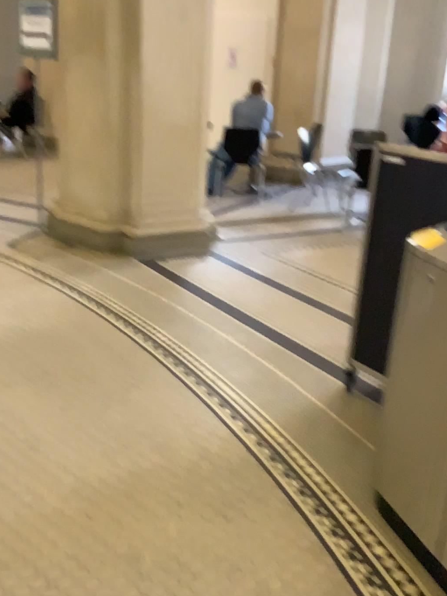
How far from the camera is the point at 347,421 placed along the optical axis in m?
3.20

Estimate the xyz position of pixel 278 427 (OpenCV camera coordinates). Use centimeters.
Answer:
(24, 57, 310)

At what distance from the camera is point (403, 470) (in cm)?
234

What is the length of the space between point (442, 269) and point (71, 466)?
1.57m

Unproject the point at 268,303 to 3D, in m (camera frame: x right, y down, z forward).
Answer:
(0.30, 0.03, 4.66)

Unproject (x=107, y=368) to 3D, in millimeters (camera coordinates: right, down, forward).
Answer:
(-587, 358, 3578)

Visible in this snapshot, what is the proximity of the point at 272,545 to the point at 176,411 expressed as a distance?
3.30ft

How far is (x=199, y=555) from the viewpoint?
2.24m

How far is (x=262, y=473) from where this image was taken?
2.74m

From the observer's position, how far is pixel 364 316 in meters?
3.31

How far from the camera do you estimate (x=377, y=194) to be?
3.12 meters

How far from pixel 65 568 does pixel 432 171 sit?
2020 mm

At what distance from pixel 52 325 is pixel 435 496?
8.46 ft

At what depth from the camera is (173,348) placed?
387 centimetres

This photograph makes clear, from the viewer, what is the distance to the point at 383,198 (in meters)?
3.08

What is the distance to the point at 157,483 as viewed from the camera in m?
2.63
